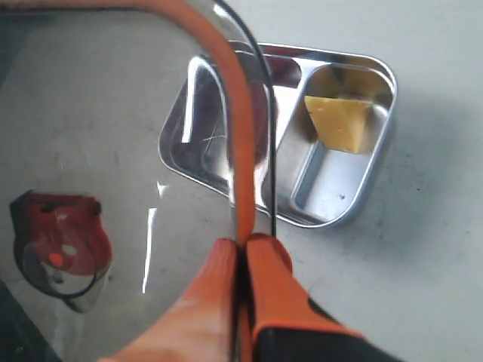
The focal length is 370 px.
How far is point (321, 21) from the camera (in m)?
0.418
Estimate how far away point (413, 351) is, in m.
0.276
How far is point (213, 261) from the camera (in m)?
0.098
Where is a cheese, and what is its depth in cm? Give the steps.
Position in the image: (337, 118)
Edge pixels: (311, 119), (363, 128)
Size in the image = √((363 − 311)² + (128 − 119)²) = 53 px
Real size ≈ 4.9 cm
Depth = focal length × real size ÷ size in the image = 370 × 4.9 ÷ 53 = 34.2 cm
